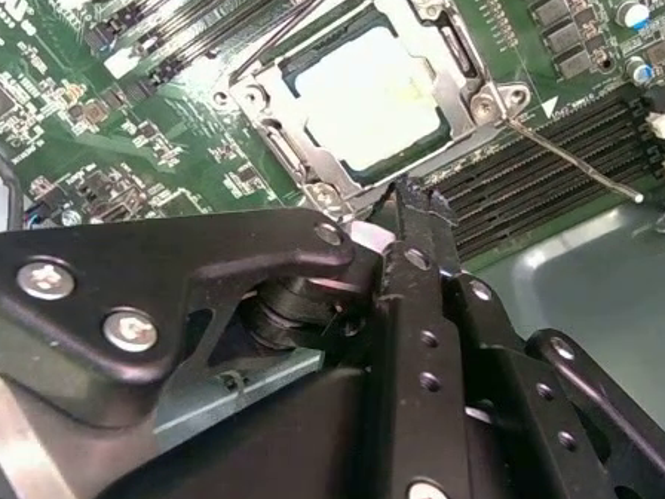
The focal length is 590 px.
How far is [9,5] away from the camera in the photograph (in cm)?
20.9

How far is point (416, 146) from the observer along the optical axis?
0.221 meters

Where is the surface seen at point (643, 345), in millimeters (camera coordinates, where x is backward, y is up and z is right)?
(-184, -31, 101)

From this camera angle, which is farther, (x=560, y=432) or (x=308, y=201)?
(x=308, y=201)

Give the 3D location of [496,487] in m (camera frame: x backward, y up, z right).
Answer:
(-0.078, -0.032, 0.022)

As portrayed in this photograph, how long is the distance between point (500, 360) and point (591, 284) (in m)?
0.141

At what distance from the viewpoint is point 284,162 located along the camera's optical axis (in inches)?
8.98

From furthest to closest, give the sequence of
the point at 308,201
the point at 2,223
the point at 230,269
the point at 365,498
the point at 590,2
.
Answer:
the point at 2,223, the point at 308,201, the point at 590,2, the point at 230,269, the point at 365,498

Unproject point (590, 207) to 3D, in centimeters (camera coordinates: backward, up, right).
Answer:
(-23.3, 1.7, 10.5)

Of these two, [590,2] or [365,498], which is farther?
[590,2]

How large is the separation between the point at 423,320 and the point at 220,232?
0.037 meters

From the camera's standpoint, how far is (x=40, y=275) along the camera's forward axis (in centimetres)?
7.4

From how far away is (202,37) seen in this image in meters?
0.207

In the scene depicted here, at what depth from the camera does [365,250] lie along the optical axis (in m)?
0.123

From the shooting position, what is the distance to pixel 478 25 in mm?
199

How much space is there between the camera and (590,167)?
0.716 feet

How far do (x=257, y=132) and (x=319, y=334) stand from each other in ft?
0.433

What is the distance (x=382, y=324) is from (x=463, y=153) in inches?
5.61

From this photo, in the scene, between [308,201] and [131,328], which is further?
[308,201]

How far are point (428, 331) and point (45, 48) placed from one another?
7.45 inches

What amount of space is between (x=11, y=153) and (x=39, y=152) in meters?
0.012

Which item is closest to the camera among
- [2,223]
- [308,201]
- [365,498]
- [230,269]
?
[365,498]

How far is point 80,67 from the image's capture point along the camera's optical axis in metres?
0.219
